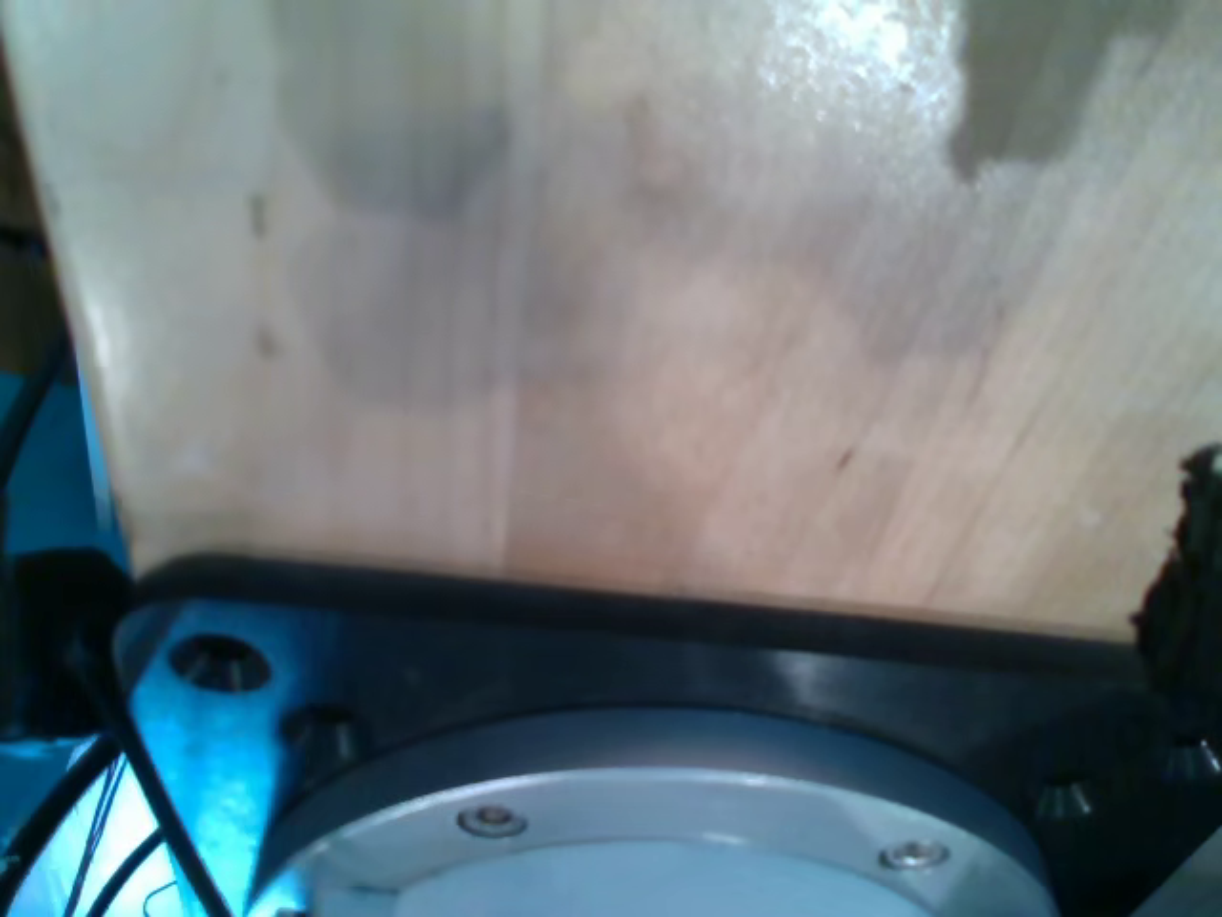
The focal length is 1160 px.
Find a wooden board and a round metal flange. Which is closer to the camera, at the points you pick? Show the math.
Wooden board: at (799, 304), depth ≈ 10.7 cm
Round metal flange: at (676, 810), depth ≈ 14.1 cm
Compare the depths: 10.7 < 14.1
Answer: wooden board
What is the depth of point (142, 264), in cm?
10.5
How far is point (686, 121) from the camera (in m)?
0.094
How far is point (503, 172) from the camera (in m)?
0.098
